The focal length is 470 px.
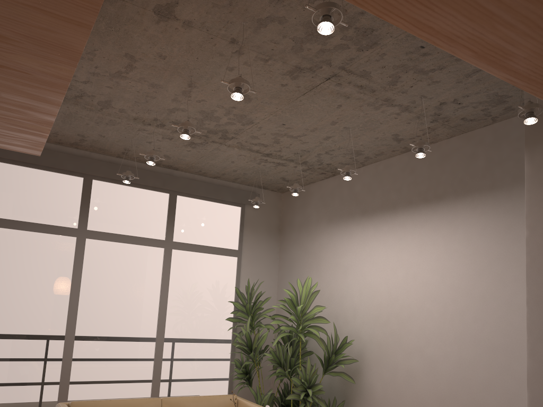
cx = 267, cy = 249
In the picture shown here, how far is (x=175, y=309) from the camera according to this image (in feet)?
19.0

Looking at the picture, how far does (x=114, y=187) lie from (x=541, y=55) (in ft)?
15.3

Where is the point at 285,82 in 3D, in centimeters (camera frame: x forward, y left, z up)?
(346, -13, 123)

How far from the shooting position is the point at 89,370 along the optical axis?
5.21 m

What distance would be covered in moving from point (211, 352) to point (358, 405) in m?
2.01

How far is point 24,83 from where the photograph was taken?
2.01 metres

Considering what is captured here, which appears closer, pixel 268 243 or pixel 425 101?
pixel 425 101

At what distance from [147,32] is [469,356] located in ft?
11.3

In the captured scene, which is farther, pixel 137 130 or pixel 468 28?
pixel 137 130

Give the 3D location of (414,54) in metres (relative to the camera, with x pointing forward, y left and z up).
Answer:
(2.99, -0.94, 1.24)

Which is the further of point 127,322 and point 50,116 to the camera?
point 127,322

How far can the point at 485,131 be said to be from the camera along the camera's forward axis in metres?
4.01

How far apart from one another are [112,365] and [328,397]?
250 cm

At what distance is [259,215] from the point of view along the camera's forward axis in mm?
6521

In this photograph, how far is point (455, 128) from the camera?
4.10 meters

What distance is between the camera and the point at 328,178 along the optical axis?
5.85 m

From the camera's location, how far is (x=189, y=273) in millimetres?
5908

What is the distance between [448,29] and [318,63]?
154 cm

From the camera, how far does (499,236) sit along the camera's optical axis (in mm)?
3784

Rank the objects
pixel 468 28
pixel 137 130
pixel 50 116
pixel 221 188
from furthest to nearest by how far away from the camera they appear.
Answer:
1. pixel 221 188
2. pixel 137 130
3. pixel 50 116
4. pixel 468 28

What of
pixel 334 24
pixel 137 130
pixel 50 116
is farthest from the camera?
pixel 137 130

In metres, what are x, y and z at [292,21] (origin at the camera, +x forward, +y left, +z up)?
(2.73, -0.15, 1.33)

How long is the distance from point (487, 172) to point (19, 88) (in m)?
3.50
